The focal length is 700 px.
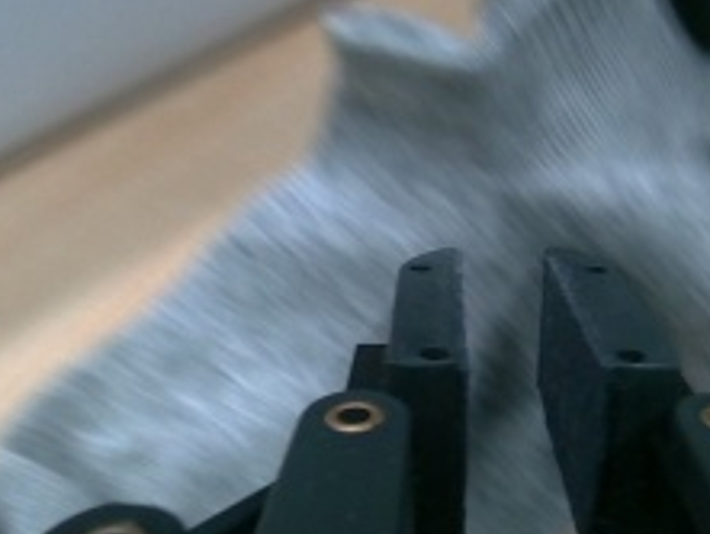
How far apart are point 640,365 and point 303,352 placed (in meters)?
0.064

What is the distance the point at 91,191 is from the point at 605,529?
0.132 metres

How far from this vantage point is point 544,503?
9.7 cm

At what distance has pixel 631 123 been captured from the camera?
0.313ft

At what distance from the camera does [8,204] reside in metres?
0.163

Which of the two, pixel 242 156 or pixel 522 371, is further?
pixel 242 156

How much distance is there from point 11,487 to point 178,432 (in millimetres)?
25

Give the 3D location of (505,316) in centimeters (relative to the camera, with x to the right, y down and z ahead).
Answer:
(2.5, 0.8, 11.2)

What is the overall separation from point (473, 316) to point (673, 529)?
0.053 meters

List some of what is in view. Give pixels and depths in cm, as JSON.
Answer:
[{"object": "sock", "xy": [310, 294], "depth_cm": 12.4}]

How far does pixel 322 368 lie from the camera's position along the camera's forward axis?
0.383ft

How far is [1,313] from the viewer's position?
146 mm

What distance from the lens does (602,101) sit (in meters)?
0.096

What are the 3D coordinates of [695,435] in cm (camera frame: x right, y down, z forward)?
(3.0, 1.5, 5.8)

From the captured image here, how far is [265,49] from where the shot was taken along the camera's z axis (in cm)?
18.3

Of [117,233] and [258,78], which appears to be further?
[258,78]

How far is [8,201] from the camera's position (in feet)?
0.537
